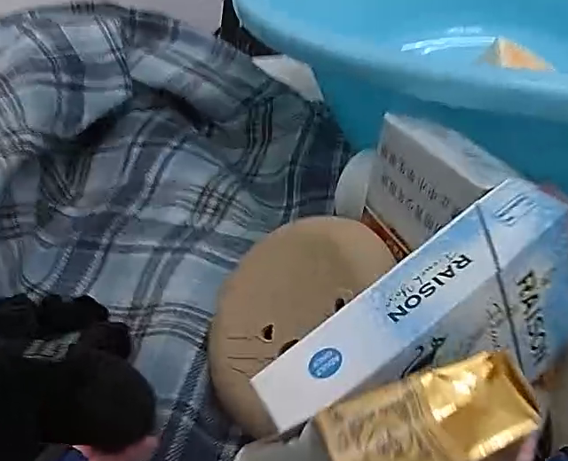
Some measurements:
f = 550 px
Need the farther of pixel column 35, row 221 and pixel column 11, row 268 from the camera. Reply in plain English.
Pixel column 35, row 221, I'd say.
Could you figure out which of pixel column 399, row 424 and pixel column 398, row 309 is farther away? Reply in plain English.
Pixel column 398, row 309 sits farther back.
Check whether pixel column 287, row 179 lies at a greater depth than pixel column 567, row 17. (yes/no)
No
